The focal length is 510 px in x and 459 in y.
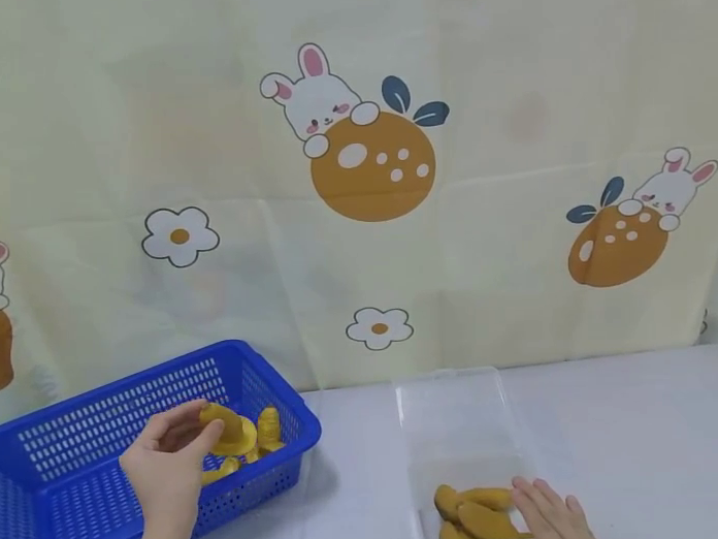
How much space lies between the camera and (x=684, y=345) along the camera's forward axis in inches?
29.99

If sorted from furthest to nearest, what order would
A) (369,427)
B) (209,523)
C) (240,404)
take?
(240,404), (369,427), (209,523)

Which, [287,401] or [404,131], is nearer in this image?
[404,131]

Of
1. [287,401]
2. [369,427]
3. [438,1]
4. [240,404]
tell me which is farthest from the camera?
[240,404]

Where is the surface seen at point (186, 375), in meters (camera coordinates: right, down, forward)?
(-0.243, 0.166, 0.709)

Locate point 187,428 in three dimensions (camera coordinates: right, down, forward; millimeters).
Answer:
(-166, 171, 484)

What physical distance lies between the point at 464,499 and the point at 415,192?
0.357 m

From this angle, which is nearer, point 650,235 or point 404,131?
point 404,131

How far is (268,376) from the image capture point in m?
0.645

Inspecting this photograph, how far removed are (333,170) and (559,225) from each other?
288 mm

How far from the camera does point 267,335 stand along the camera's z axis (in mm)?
704

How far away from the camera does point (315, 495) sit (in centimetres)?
58.4

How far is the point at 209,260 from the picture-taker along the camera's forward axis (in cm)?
64.2

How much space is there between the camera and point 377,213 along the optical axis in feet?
1.908

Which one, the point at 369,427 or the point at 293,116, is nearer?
the point at 293,116

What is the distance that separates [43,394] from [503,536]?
627mm

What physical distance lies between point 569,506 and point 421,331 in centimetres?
30.2

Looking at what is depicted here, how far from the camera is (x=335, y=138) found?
528 mm

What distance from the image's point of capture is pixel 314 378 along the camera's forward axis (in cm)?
74.9

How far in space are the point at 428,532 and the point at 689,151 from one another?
553mm

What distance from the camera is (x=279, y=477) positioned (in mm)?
558

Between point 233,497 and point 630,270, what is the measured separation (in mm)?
580

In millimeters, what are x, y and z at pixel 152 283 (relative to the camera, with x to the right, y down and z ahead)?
(-268, 20, 652)
